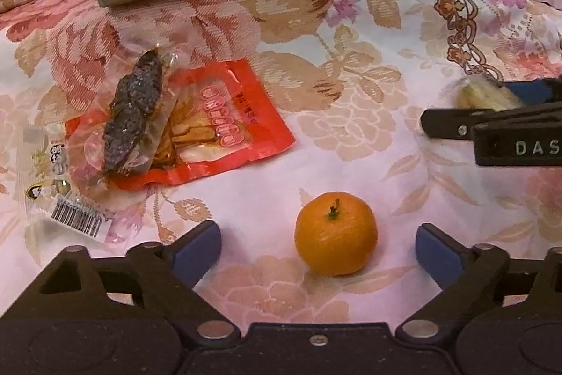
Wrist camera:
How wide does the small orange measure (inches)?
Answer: 1.4 in.
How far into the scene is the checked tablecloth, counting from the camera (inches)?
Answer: No checked tablecloth in this image.
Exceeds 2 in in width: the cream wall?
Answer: Not visible.
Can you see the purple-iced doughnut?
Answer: No.
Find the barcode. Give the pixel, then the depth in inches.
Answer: [77, 217], 5.4 in
